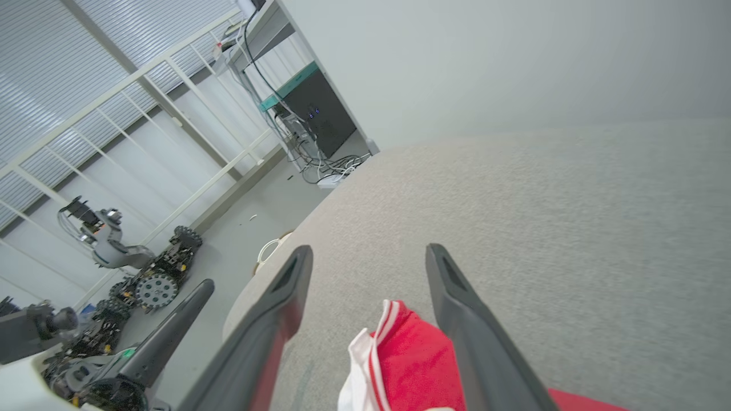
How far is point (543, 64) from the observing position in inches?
20.47

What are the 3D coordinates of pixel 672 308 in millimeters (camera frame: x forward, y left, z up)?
(154, -178, -46)

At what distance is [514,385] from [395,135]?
37.84 inches

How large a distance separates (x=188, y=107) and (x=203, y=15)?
0.625 m

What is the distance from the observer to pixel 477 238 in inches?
10.67

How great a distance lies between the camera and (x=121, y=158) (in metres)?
1.632

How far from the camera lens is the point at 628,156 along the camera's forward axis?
0.820ft

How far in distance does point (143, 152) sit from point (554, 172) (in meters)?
2.137

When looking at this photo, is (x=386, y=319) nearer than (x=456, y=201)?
Yes

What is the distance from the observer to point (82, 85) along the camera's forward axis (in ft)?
4.840

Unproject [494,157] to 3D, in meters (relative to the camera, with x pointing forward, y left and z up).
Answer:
(0.361, -0.166, 0.092)

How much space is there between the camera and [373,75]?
81.5 centimetres

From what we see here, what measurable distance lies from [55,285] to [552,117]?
2.406m

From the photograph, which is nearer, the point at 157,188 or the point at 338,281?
the point at 338,281

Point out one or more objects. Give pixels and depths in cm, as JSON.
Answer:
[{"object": "garment", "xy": [412, 365], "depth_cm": 18.9}]

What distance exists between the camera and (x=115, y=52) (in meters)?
1.543

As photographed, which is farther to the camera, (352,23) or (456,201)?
(352,23)

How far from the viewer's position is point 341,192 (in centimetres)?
55.8
